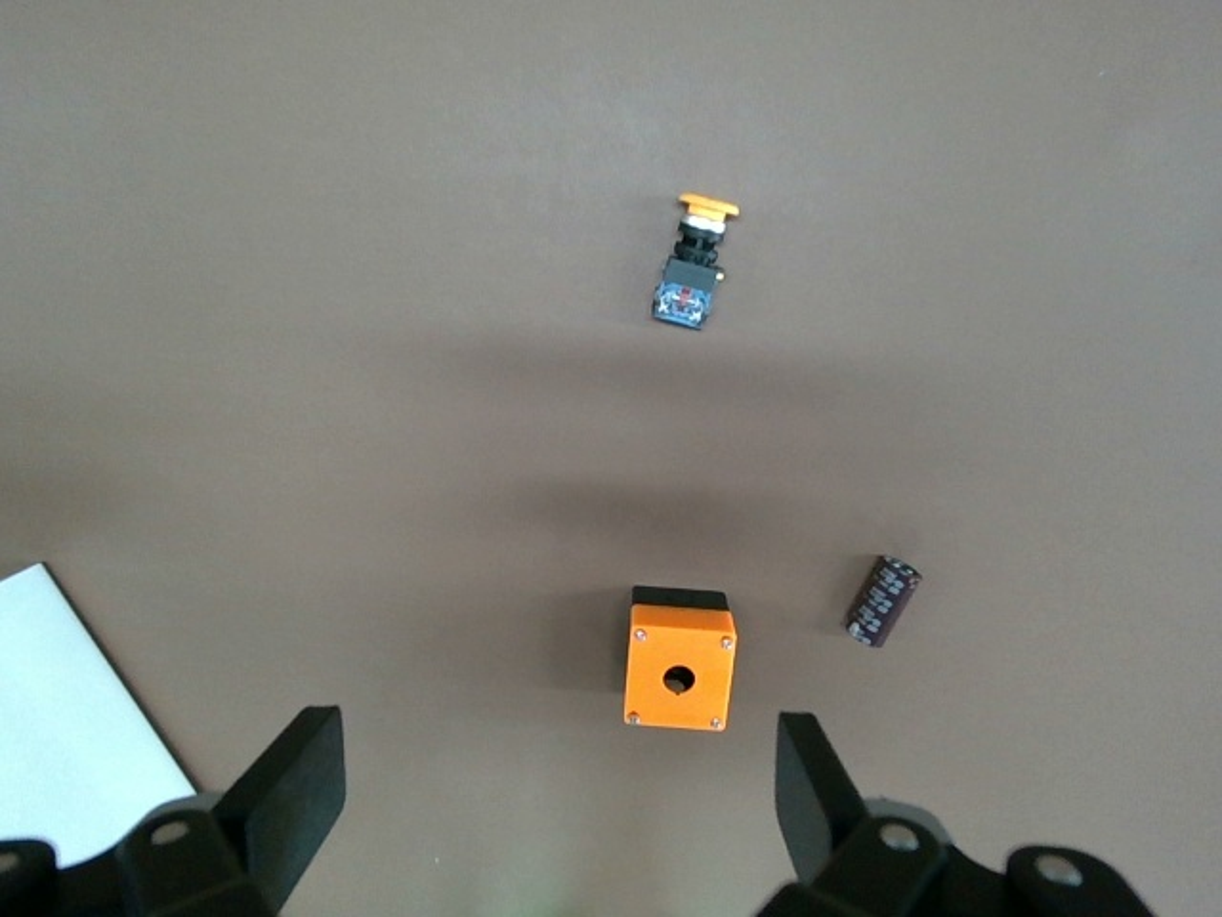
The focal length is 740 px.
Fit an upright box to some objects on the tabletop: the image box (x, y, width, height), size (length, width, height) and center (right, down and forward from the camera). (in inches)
orange box with hole: [624, 586, 113, 146], [3.2, 2.8, 2.5], [1.9, 5.6, 21.2] in
black cylindrical capacitor: [844, 556, 78, 92], [2.5, 1.0, 1.2], [7.7, 4.0, 21.2] in

